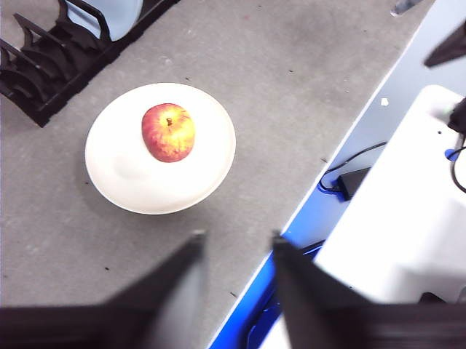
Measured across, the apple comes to 68mm.
